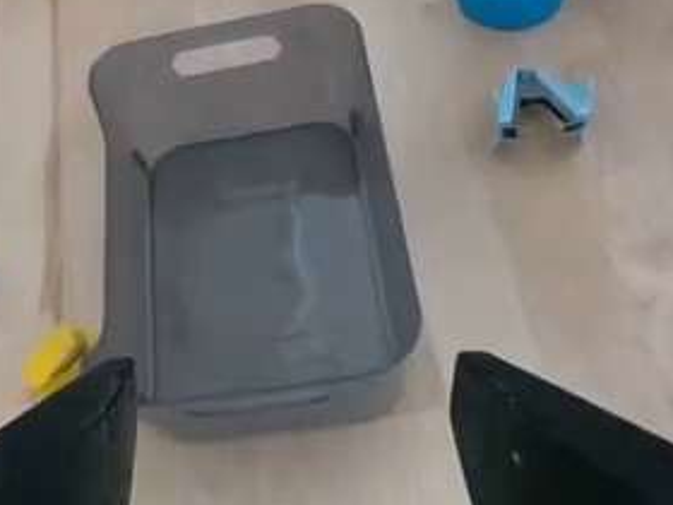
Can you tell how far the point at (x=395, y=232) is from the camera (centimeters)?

35.8

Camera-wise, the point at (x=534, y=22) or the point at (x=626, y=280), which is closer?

point at (x=626, y=280)

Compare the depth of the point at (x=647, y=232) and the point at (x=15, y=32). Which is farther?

point at (x=15, y=32)

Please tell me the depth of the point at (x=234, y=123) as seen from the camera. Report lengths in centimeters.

44.7

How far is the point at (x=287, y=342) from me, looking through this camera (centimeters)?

39.3

